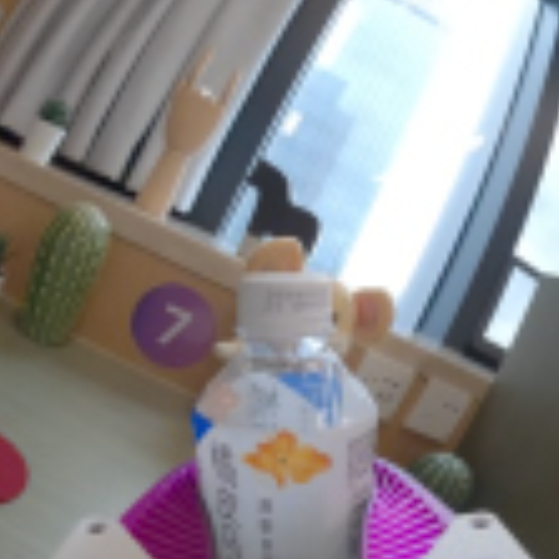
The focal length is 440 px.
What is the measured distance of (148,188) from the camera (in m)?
0.652

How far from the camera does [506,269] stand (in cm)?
119.7

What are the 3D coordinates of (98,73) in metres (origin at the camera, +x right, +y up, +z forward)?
(-0.382, 0.437, 0.801)

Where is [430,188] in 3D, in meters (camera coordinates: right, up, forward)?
(0.461, 0.277, 1.273)

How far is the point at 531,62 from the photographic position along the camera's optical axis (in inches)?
48.22

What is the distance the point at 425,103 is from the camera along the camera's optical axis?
4.008 feet

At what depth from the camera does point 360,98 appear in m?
1.183

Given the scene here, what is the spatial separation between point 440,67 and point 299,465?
1.413 metres

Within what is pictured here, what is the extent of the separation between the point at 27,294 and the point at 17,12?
0.790 m

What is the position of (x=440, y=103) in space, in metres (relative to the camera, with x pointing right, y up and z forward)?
(0.501, 0.549, 1.231)

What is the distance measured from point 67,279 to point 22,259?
0.141m

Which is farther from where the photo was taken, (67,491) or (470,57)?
(470,57)

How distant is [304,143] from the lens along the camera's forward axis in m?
1.178

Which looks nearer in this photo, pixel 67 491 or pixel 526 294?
pixel 67 491

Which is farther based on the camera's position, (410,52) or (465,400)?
(410,52)

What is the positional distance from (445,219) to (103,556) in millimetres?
1365

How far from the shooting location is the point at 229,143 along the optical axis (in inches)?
41.14

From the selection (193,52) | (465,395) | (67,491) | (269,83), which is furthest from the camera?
(269,83)

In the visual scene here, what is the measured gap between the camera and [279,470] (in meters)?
0.099

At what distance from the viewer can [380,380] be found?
623 millimetres

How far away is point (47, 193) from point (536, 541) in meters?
0.794

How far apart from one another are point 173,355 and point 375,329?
0.910 ft

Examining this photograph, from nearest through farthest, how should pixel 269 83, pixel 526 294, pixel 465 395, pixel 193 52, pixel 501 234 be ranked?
pixel 465 395
pixel 193 52
pixel 269 83
pixel 501 234
pixel 526 294
